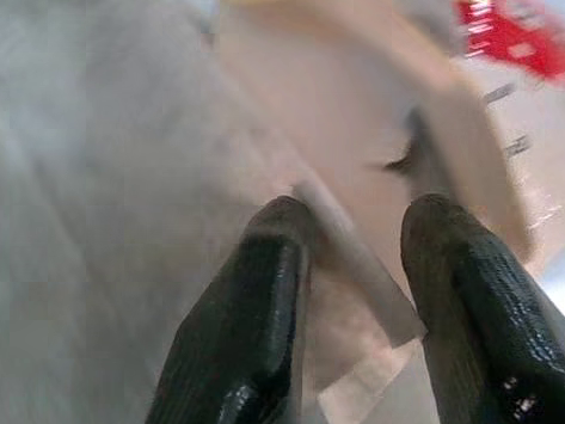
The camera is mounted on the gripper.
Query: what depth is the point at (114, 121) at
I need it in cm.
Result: 11.0 cm.
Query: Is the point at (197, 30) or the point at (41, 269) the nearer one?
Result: The point at (41, 269).
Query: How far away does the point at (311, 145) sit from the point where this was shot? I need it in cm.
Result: 12.1 cm.
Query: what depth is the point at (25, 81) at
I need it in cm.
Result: 10.4 cm.
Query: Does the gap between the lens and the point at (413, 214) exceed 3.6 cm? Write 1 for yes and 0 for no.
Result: 1
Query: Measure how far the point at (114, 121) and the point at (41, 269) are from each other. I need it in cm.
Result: 3.7 cm.
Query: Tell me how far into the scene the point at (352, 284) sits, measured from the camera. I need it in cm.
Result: 9.5 cm.
